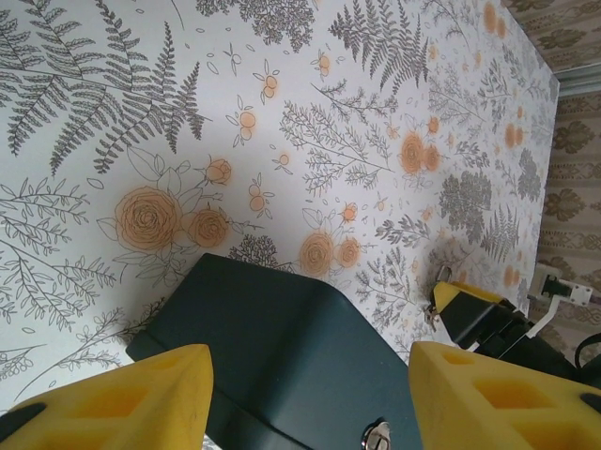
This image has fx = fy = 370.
| the metal snap at pixel [376, 436] camera distance | 7.2 in |
| the point at [153, 212] camera distance | 8.9 in |
| the dark blue box at pixel [282, 366] camera distance | 5.7 in |
| the point at [436, 354] camera distance | 3.1 in |
| the point at [124, 221] camera distance | 8.5 in |
| the point at [206, 402] camera distance | 3.6 in |
| the point at [469, 144] depth from viewpoint | 19.4 in |
| the point at [206, 402]–the metal snap at pixel [376, 436] distance | 5.0 in |
